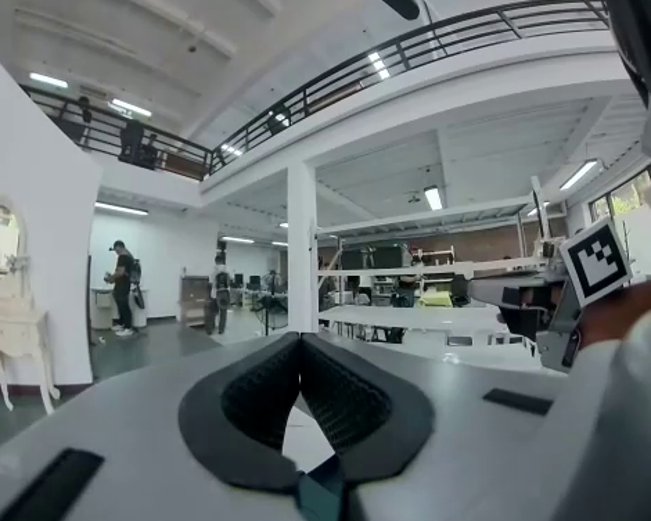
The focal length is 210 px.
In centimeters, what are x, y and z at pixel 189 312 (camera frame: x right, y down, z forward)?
(-314.9, 132.4, 431.8)

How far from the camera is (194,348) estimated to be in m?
2.815

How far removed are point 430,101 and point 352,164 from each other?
1.440 meters

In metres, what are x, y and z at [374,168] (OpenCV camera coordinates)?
(0.745, -1.323, 2.856)

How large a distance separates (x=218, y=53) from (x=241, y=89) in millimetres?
1483

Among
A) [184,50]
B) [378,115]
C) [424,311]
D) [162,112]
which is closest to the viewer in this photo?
[378,115]

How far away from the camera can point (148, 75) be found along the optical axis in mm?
2949

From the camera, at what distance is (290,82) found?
4501mm

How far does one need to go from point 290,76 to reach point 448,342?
6761 millimetres

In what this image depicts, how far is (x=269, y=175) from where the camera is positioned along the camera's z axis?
2397 millimetres

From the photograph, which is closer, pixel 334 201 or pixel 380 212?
pixel 334 201

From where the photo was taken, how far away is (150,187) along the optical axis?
2.613 m

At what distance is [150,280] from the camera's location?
3.604 m

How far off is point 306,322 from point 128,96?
7540mm

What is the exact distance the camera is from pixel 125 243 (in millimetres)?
3148

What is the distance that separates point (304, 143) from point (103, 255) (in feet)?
14.260

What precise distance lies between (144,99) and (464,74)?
7575 mm

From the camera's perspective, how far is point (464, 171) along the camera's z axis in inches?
114.46

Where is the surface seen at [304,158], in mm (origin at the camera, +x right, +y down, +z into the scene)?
(-218, -1108, 2095)

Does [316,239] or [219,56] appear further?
[219,56]

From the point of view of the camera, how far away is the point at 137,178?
2416 mm

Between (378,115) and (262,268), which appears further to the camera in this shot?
(262,268)

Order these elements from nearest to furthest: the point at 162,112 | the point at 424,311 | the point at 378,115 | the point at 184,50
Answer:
the point at 378,115, the point at 424,311, the point at 184,50, the point at 162,112
